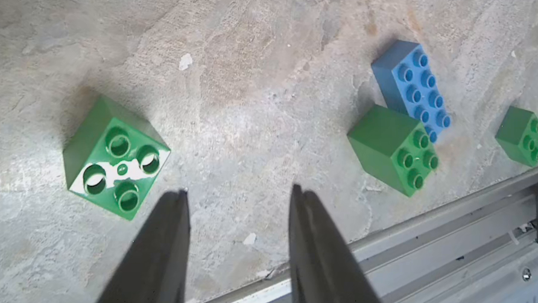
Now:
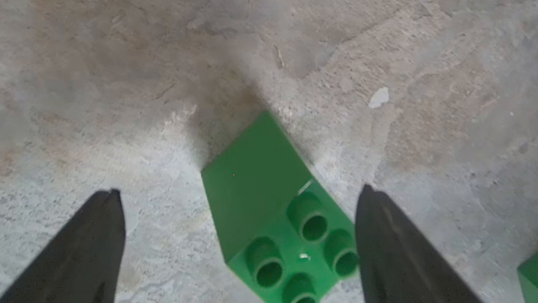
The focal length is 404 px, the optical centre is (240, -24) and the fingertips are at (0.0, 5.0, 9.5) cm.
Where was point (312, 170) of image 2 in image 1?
[150, 126]
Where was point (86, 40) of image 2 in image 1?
out of view
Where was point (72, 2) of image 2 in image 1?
out of view
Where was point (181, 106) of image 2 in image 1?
[34, 109]
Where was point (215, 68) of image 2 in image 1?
[52, 76]
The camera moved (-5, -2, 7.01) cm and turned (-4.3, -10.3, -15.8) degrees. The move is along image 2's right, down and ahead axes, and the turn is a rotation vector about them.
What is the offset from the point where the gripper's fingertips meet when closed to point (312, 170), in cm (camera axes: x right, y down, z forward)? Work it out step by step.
In image 1: (150, 126)
Lens distortion: small
Corrected for the turn = (150, 126) rotated by (4.3, 10.3, 15.8) degrees = (193, 70)
Shift in x = 193 - 312 = -119 px
Pixels from centre = 193 - 240 = -47 px
Depth = (focal length × move right - pixels from centre × move ahead) / shift = (404 × (-5) - (-47) × 7.01) / (-119) = (-2020 - (-329.47)) / (-119) = -1690.53 / (-119) = 14.2 cm
Right of the camera ≈ 2.6 cm
Down from the camera ≈ 6.4 cm
Offset = (right, down, depth) - fingertips = (2.6, 6.4, 14.2) - (0.0, 5.0, 9.5) = (2.6, 1.4, 4.7) cm
Between the fingers? no
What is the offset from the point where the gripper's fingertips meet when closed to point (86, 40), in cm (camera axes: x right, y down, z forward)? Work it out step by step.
In image 1: out of view, so can't triangulate
Depth by eye ≈ 11.9 cm
Right of the camera ≈ -4.5 cm
Down from the camera ≈ 1.7 cm
Offset = (right, down, depth) - fingertips = (-4.5, 1.7, 11.9) - (0.0, 5.0, 9.5) = (-4.5, -3.3, 2.4) cm
Between the fingers? no
